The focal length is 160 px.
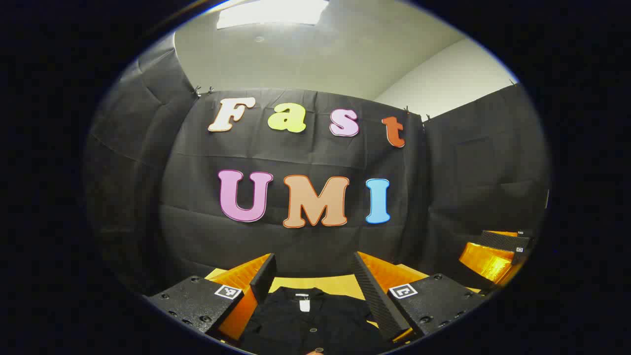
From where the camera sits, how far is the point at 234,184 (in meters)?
0.727

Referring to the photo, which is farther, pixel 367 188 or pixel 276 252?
pixel 367 188

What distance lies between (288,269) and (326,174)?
591mm

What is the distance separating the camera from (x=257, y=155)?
768 millimetres

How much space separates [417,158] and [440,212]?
1.329 feet

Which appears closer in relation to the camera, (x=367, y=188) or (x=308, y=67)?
(x=367, y=188)

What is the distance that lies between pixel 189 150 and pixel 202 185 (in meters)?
0.290

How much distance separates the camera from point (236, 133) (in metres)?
0.780

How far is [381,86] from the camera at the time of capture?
1.745 meters

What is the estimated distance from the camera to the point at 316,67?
156.3 cm

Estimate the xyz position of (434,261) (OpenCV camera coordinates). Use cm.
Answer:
(70.4, 55.2, 59.6)

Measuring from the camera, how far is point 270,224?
71.1 centimetres

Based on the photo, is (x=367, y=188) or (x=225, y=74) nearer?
(x=367, y=188)

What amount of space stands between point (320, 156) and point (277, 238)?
1.699 ft

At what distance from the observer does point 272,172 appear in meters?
0.760

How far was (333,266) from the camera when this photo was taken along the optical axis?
0.697m

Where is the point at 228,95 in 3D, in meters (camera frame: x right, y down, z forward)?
(-0.615, -0.677, 0.834)
